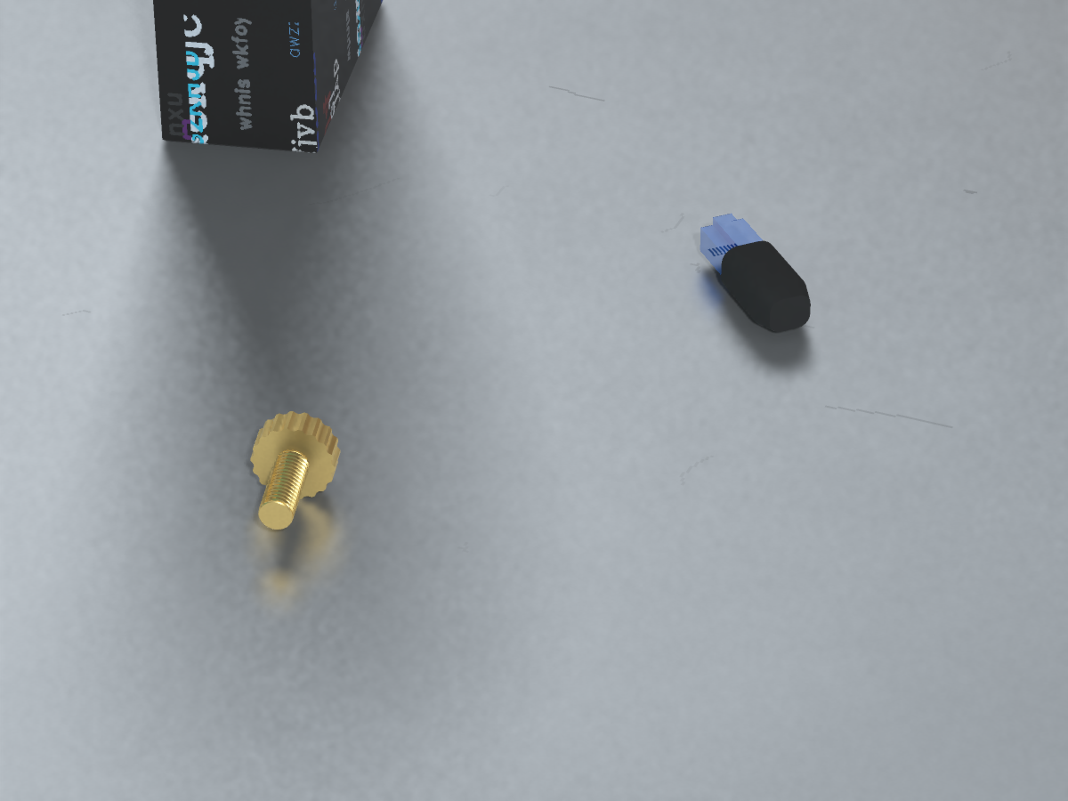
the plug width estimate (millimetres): 15
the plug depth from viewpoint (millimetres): 955
